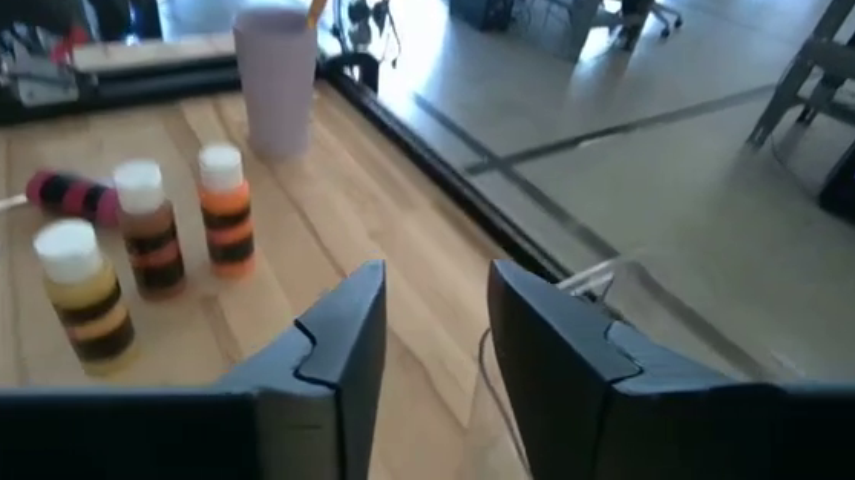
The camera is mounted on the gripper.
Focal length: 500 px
The white cap located at [68, 250] is placed, relative to the purple cup, to the left in this shot.
The way the purple cup must go, vertically in the frame, to land at the brown bottle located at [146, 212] is down.
Increasing the gripper's distance from the brown bottle requires a lateral move to the right.
Sliding the white cap located at [68, 250] over to the purple cup would move it in the image in this vertical direction: up.
the depth move for the purple cup to reach the white cap located at [68, 250], relative to the camera, is closer
